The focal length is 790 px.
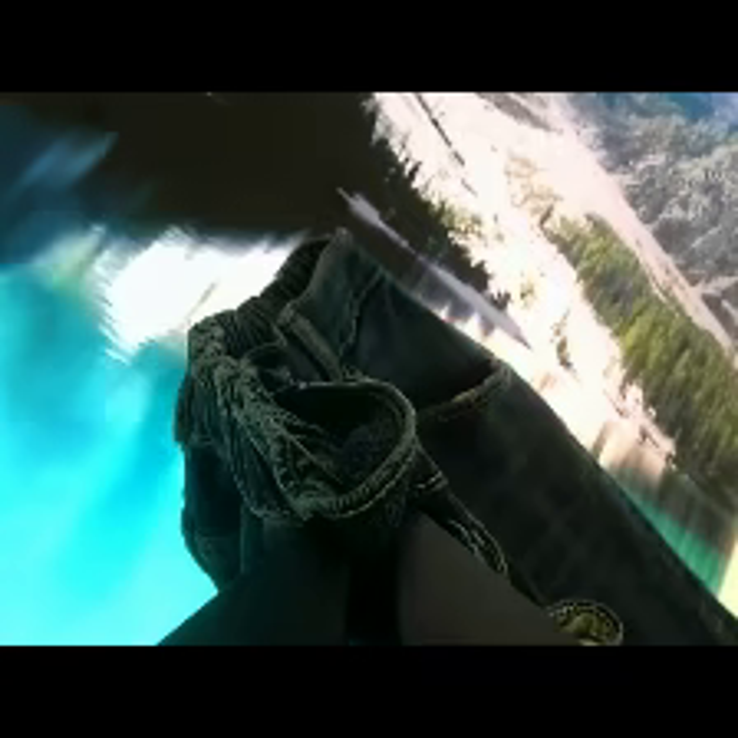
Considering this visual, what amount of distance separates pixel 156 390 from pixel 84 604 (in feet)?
0.319

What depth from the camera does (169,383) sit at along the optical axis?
0.362 m

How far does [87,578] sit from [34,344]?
4.06 inches

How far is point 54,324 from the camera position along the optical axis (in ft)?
1.133

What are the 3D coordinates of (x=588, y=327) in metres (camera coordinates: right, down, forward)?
(0.150, -0.034, 0.487)

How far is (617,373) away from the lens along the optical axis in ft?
1.603

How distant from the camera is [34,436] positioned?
335 mm

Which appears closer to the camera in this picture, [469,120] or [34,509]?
[34,509]

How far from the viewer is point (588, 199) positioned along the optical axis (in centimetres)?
51.1

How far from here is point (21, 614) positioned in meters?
0.326

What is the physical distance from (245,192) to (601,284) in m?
0.238

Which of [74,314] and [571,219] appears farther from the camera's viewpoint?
[571,219]

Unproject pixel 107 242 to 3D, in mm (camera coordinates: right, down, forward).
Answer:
(-109, -64, 361)

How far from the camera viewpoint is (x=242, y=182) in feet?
1.301

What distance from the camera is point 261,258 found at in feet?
1.291

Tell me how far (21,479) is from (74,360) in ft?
0.181

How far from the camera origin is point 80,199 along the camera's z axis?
0.359m

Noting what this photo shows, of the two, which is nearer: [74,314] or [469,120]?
[74,314]

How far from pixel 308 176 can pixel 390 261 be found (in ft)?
0.209

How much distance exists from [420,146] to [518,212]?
75 millimetres

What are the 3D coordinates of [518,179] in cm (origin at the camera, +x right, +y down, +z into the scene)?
(10.8, -12.6, 48.9)
